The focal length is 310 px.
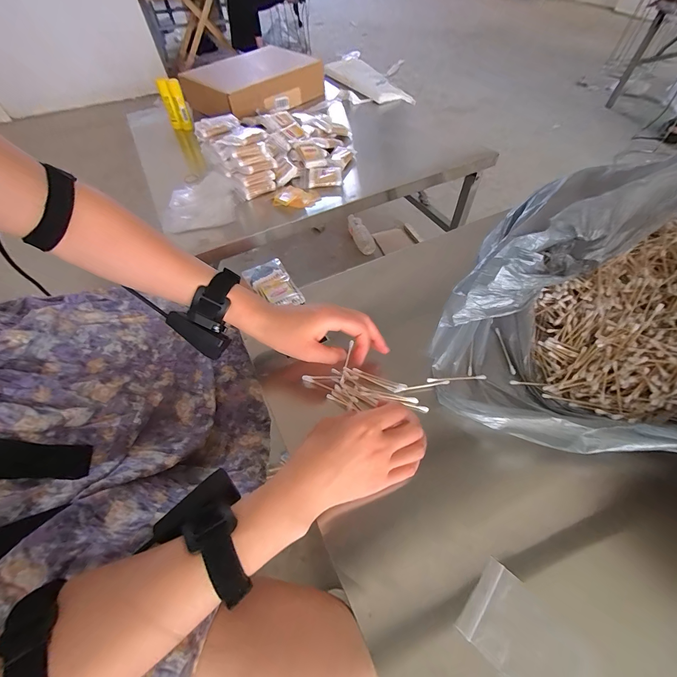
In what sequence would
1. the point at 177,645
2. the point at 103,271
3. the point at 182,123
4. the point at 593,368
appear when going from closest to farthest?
the point at 177,645, the point at 103,271, the point at 593,368, the point at 182,123

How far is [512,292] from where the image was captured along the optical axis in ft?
1.237

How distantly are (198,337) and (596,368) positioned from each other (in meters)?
0.473

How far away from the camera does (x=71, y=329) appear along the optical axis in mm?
388

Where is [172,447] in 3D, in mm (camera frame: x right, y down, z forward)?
(-212, 139, 393)

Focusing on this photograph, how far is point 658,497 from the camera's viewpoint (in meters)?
0.347

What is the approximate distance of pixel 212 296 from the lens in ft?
1.057

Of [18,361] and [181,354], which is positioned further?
[181,354]

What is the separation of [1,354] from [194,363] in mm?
202

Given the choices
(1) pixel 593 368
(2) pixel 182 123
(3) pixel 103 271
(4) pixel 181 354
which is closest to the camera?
(3) pixel 103 271

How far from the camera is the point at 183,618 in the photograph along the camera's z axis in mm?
213

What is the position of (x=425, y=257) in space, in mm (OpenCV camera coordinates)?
(298, -279, 1057)

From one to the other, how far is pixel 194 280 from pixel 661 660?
1.795ft

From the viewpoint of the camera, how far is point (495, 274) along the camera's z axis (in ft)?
1.176

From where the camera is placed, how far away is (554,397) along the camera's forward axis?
36.8 centimetres

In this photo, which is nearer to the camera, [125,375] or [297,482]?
[297,482]

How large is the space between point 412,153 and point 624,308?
73.1 cm

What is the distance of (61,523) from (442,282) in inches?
41.90

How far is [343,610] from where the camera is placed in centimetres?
27.1

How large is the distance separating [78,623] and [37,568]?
0.313ft

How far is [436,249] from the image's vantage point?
3.343ft

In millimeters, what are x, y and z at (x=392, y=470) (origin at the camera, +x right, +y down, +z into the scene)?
(51, 125, 293)
